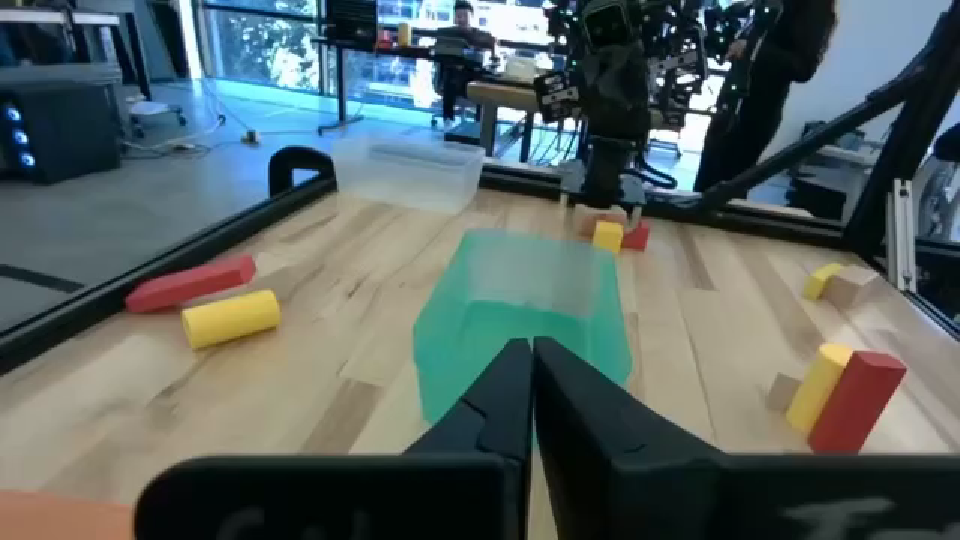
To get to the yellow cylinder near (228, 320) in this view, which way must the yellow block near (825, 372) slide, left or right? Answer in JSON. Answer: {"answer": "left"}
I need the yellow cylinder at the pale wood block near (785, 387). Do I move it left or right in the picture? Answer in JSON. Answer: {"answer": "right"}
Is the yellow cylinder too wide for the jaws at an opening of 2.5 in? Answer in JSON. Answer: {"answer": false}
